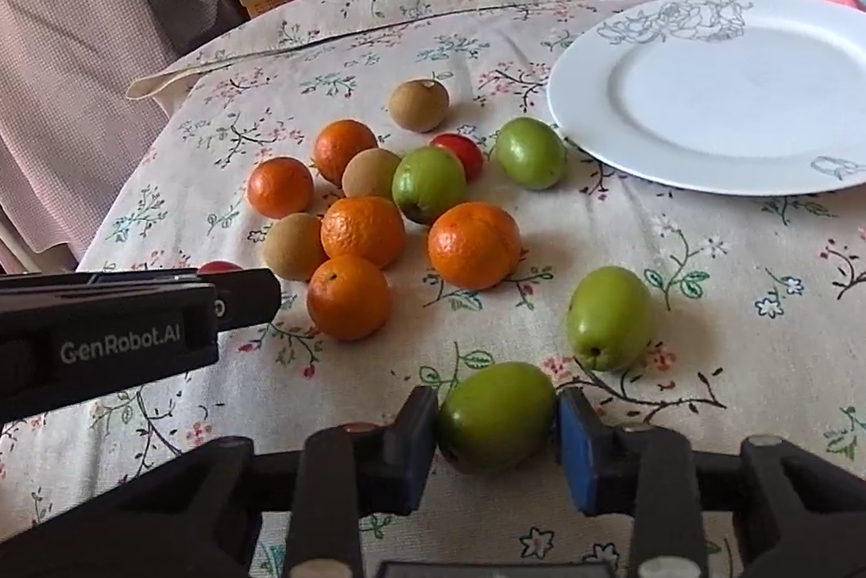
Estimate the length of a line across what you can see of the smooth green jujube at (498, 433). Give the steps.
Actual span ≈ 2.6 cm
Edge pixels: (498, 363), (498, 472)
Span in pixels = 472 - 363 = 109 px
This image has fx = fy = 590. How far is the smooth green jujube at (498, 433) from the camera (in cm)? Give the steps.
Depth = focal length · actual span / span in pixels = 590 · 2.6 / 109 = 14.1 cm
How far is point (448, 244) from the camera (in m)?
0.20
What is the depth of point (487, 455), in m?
0.13
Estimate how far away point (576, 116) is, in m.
0.27
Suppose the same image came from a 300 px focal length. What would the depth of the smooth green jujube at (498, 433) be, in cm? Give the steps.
Depth = focal length · actual span / span in pixels = 300 · 2.6 / 109 = 7.2 cm
